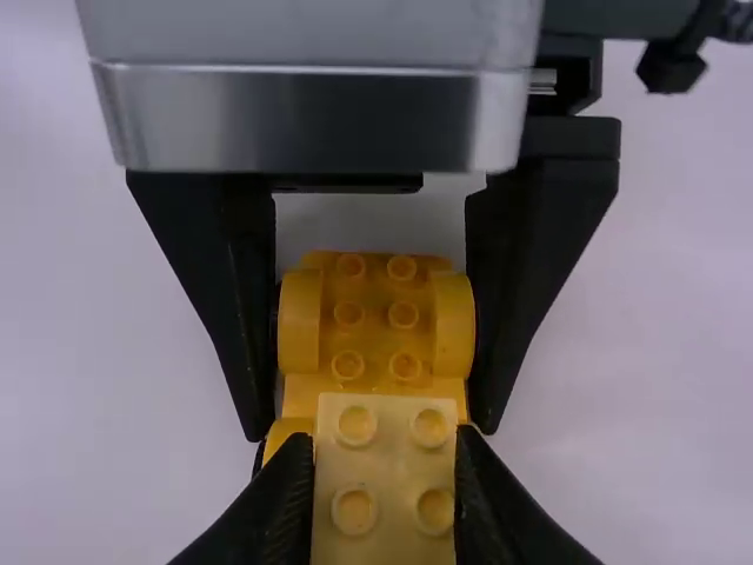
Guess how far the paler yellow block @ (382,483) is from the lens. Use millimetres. approx. 89 mm
